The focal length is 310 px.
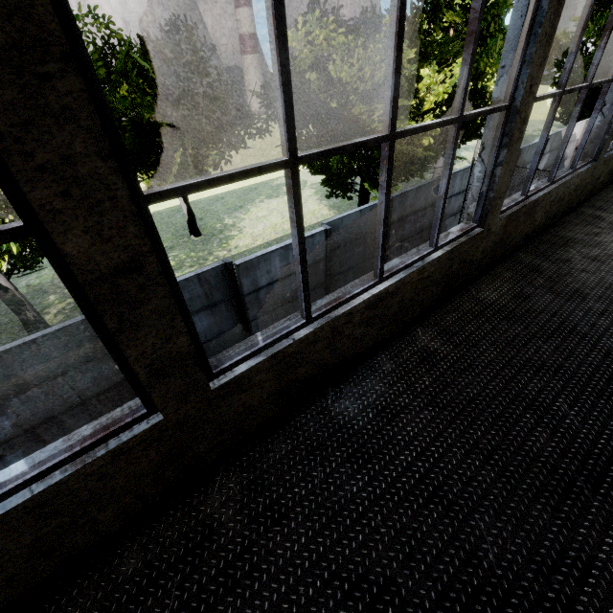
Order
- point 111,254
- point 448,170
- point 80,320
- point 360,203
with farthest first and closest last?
point 360,203, point 80,320, point 448,170, point 111,254

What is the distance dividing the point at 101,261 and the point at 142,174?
15.5 metres

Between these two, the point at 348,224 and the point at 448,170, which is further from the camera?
the point at 348,224

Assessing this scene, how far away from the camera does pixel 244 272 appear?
24.3 feet

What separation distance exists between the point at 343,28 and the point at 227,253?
10.3 metres

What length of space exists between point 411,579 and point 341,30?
38.8 feet

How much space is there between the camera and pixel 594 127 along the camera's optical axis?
221 inches

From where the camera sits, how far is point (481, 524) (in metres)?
2.20

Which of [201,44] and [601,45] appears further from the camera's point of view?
[201,44]

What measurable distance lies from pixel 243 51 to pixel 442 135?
77.9 metres

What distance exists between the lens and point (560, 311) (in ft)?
12.8

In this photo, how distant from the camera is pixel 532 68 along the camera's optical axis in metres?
2.95

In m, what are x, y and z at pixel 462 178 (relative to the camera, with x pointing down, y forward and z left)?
(-5.05, 12.10, -6.15)

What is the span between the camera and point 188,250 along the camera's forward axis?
16.7 meters

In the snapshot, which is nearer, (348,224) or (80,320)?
(80,320)

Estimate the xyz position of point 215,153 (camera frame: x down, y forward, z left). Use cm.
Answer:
(-759, 1522, 449)

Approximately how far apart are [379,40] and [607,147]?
6.74m

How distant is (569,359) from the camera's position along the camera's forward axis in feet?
10.8

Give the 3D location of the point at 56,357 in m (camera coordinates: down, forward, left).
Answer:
(0.98, 5.85, 4.76)

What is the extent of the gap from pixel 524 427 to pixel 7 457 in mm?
8781

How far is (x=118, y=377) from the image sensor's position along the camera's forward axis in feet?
22.3

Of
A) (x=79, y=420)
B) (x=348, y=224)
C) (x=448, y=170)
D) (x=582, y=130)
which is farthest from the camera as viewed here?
(x=582, y=130)

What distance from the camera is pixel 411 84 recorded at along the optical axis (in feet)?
27.6
